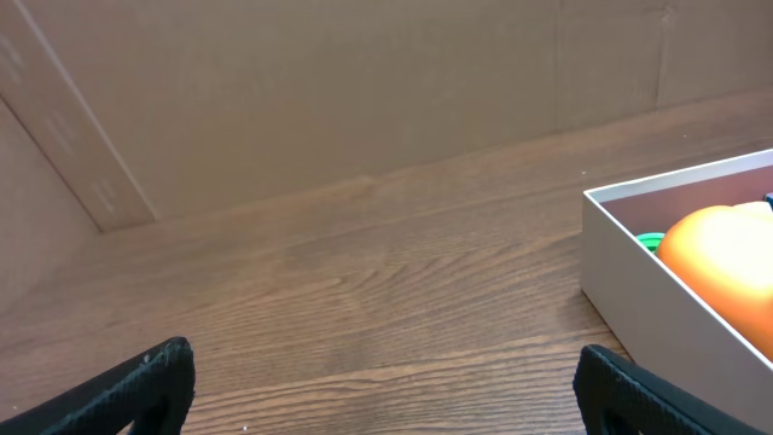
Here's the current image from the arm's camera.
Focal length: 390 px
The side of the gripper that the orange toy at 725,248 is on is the right.
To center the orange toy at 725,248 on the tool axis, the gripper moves 18 centimeters right and 3 centimeters down.
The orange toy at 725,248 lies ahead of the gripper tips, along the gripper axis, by 11 centimeters.
